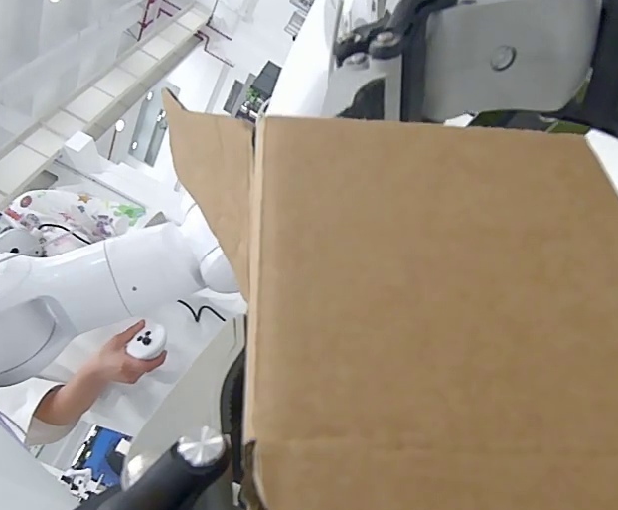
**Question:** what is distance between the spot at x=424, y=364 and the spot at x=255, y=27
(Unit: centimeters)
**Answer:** 697.7 cm

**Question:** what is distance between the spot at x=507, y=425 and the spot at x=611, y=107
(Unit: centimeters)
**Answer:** 14.5 cm

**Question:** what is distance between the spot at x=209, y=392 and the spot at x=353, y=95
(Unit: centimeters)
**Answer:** 9.9 cm

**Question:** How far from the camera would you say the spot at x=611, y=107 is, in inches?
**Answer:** 6.5 in

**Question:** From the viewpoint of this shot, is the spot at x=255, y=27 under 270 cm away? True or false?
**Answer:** False

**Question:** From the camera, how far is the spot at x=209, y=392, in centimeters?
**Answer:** 9.1 cm

